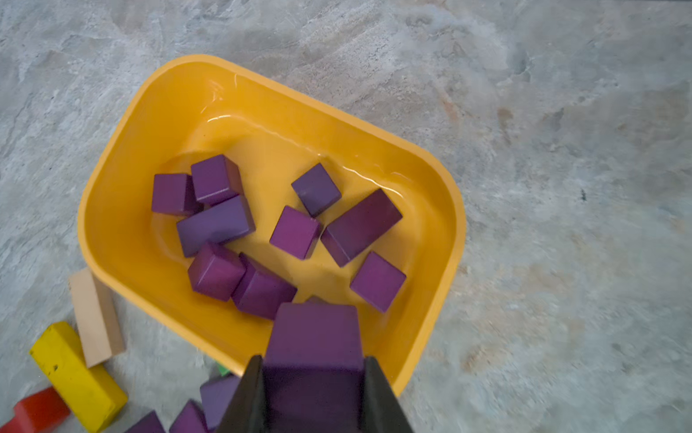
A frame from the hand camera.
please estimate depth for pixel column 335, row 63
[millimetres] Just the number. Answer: 257
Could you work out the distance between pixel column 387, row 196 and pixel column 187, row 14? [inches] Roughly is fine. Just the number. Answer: 10
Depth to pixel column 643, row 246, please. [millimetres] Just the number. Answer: 226
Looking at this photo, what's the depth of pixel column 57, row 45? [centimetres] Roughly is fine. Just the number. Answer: 27
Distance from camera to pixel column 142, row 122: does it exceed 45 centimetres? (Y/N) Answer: N
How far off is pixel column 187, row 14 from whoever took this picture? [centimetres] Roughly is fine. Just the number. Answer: 27
